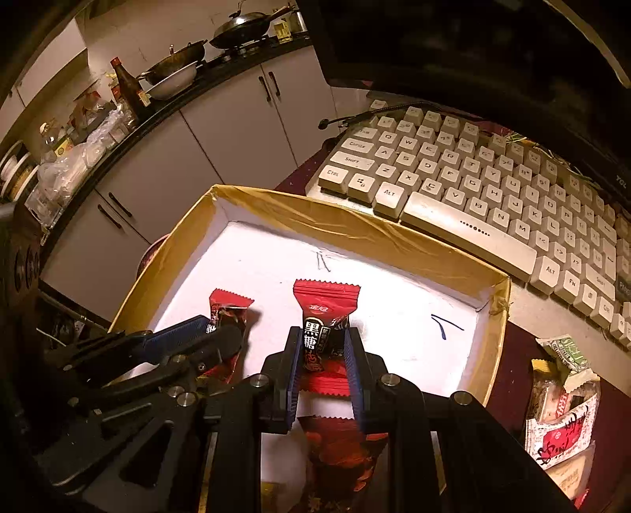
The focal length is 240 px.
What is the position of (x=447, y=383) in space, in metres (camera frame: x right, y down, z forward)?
(0.074, 0.066, 0.116)

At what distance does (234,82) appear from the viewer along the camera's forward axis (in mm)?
691

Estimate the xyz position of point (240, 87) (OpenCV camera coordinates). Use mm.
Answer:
(-314, -714, 724)

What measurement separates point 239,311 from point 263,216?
7.5cm

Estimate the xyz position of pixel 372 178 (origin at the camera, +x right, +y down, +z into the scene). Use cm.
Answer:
(3.9, -6.8, 17.4)

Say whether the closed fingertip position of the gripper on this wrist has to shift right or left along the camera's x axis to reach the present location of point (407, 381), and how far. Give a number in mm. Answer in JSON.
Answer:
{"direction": "right", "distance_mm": 29}

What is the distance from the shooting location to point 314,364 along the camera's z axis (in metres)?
0.112

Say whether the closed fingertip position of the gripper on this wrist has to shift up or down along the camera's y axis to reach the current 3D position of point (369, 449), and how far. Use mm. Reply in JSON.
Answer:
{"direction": "down", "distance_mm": 49}

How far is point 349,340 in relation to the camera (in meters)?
0.106

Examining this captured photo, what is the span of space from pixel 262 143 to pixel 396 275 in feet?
3.438

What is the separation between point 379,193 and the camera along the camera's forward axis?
169 millimetres

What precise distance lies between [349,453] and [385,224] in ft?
0.397

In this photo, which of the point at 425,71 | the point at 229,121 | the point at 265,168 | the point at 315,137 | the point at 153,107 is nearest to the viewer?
the point at 425,71

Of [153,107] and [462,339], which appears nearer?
[462,339]

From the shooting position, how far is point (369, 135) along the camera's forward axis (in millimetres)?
192

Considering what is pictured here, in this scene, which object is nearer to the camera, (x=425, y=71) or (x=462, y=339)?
(x=462, y=339)

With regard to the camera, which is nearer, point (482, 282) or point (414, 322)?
point (482, 282)

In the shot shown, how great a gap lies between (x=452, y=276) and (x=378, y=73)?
0.721 feet

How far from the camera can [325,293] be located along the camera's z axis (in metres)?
0.118

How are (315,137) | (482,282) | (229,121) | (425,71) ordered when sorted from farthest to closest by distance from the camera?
(315,137)
(229,121)
(425,71)
(482,282)

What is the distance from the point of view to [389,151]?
18.0cm

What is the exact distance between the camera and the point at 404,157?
17.4 cm

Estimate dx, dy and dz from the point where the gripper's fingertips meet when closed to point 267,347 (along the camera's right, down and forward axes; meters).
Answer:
(-0.035, 0.013, 0.018)

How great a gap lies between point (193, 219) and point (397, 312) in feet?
0.573

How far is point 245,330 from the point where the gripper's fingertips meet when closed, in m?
0.058

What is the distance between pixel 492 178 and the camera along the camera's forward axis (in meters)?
0.145

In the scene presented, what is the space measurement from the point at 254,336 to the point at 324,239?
81mm
